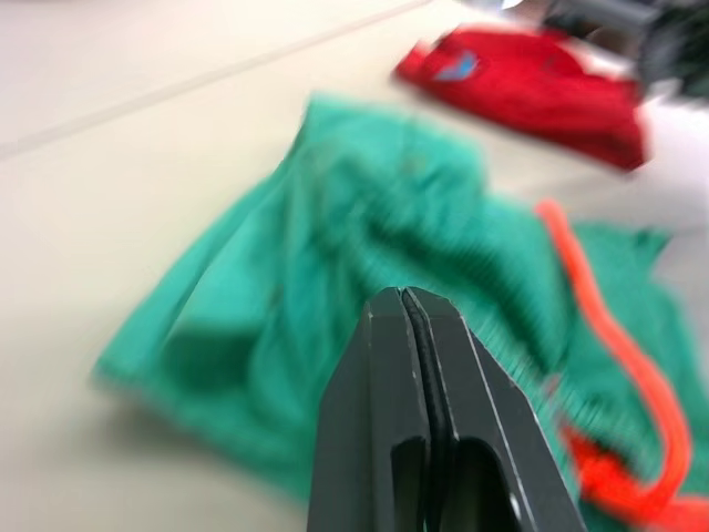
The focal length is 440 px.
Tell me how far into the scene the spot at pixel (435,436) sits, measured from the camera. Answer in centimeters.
Approximately 6 cm.
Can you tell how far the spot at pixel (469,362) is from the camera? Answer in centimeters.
Approximately 7 cm.
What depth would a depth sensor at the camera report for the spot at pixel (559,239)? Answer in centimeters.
Approximately 20 cm.
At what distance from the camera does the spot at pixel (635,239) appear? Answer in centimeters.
Approximately 26 cm.
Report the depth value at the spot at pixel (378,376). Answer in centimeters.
Approximately 6 cm.
